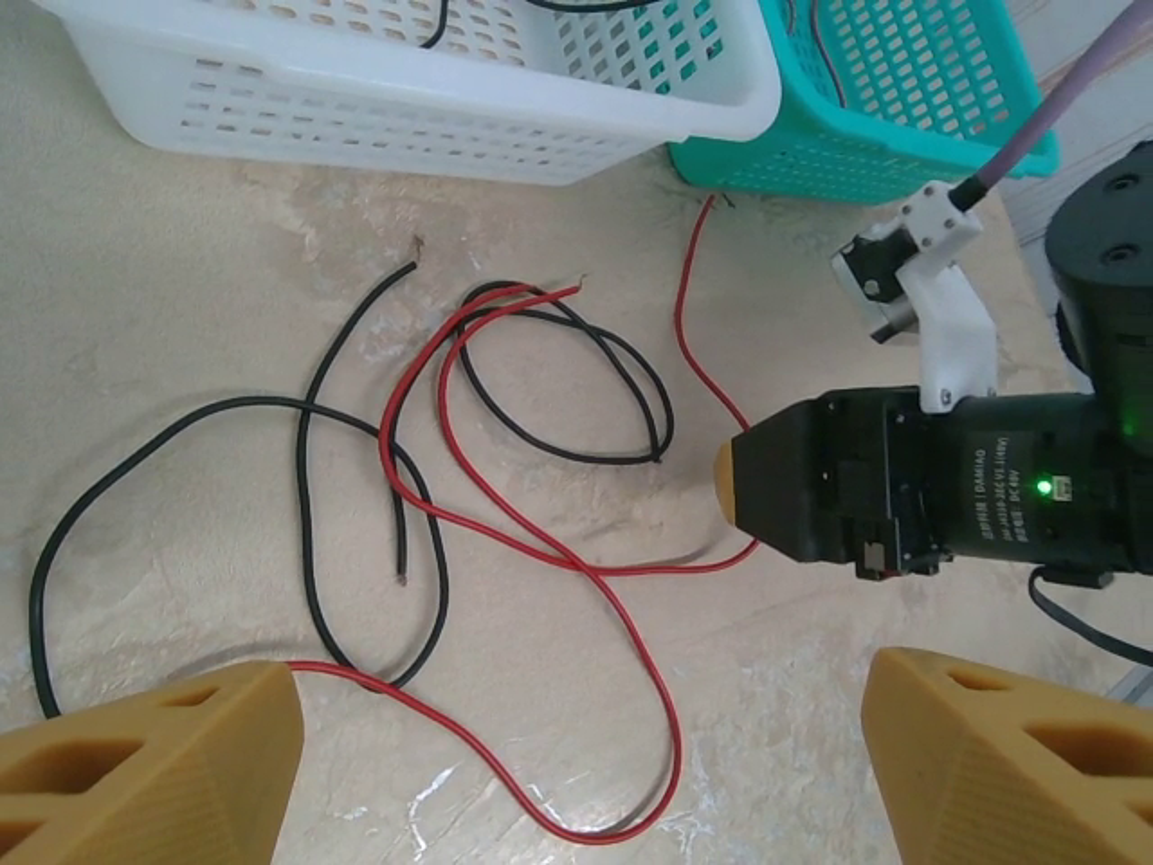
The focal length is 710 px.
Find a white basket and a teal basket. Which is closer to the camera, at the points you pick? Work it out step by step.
White basket: pixel (530, 94), depth ≈ 21.1 cm
Teal basket: pixel (934, 76), depth ≈ 47.0 cm
Comparison: 21.1 < 47.0
Answer: white basket
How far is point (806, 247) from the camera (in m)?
0.444
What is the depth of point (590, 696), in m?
0.282
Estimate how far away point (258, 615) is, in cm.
22.9
